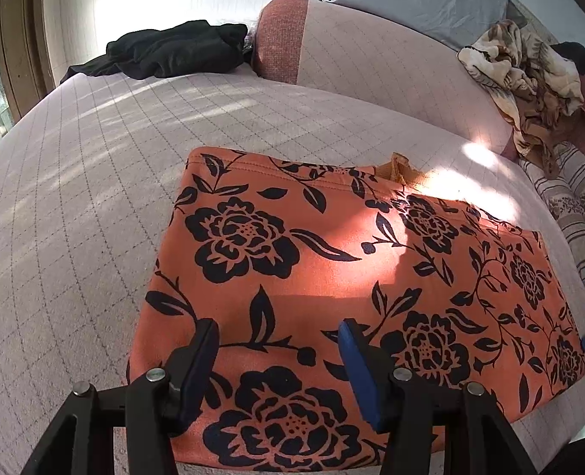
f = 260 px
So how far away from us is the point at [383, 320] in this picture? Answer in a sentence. I'd estimate 163 mm.
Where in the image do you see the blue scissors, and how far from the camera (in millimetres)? I don't see any blue scissors in this image.
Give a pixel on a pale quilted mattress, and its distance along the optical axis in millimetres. [63, 218], 182 mm
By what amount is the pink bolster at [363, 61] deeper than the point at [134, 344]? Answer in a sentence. I'd say 366 mm.
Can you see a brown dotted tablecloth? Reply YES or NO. NO
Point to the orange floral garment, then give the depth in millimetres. [320, 270], 175 mm
